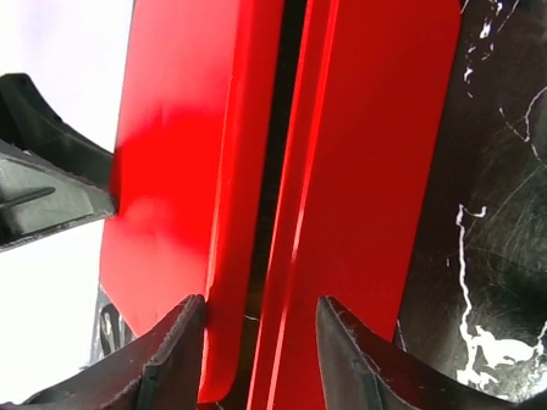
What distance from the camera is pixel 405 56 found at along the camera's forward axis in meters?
0.155

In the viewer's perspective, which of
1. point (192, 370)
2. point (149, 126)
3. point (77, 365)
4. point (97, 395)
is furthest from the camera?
point (77, 365)

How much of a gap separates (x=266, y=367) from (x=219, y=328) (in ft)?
0.077

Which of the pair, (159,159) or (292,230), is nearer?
(292,230)

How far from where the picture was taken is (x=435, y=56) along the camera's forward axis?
0.528ft

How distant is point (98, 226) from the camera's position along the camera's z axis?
0.657 metres

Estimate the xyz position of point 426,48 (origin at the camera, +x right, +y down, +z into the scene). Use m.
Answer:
(0.049, -0.050, 0.158)

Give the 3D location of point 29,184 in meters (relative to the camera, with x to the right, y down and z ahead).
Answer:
(-0.137, -0.011, 0.266)

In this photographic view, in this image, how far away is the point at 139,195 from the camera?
0.235m

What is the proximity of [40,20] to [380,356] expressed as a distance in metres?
0.559

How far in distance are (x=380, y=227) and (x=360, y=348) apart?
0.075m

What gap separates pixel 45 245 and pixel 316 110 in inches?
23.40

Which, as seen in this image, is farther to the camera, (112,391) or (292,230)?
(292,230)

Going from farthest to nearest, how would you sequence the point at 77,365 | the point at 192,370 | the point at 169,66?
the point at 77,365 → the point at 169,66 → the point at 192,370

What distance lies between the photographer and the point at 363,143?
0.505 ft

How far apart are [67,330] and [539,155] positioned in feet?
2.389

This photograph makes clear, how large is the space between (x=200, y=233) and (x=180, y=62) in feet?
0.249

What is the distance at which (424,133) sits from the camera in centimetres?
16.5

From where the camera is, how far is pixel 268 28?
14.1cm

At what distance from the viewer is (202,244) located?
0.156m

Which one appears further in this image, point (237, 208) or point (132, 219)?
point (132, 219)

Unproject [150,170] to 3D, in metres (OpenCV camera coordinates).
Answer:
(-0.056, -0.016, 0.220)

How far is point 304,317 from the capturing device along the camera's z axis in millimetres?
159
